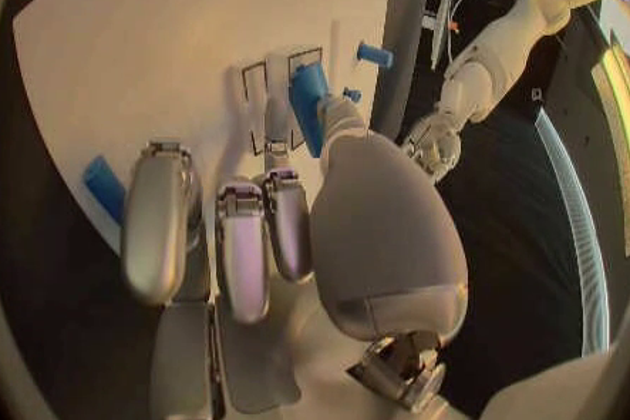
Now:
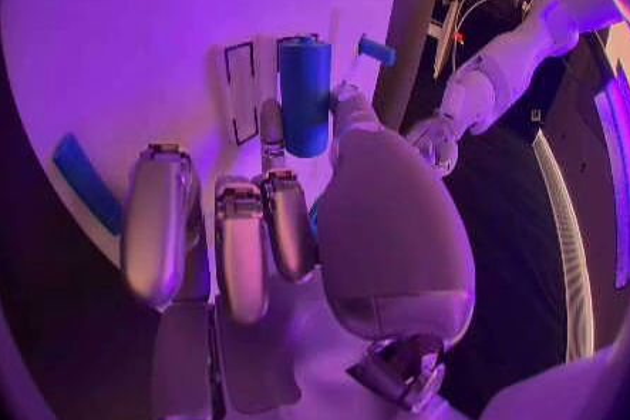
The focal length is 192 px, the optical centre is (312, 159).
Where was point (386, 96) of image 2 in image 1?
[386, 96]
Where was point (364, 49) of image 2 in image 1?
[363, 54]
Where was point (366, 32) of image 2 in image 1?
[364, 38]
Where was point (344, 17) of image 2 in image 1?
[343, 27]
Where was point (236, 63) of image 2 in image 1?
[252, 81]
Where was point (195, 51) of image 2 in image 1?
[214, 73]
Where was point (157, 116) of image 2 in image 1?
[182, 134]
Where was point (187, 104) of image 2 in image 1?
[208, 122]
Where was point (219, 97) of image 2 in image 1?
[237, 113]
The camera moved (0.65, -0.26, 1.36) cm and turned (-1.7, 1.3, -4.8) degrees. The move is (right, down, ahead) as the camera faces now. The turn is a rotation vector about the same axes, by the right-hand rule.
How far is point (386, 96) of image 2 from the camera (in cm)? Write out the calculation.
Same point in image 1: (386, 96)
Lens distortion: too large to triangulate
Depth by eye ≈ 39.6 cm
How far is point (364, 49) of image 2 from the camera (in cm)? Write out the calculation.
Same point in image 1: (363, 54)
Lens distortion: too large to triangulate
Depth by eye ≈ 20.9 cm
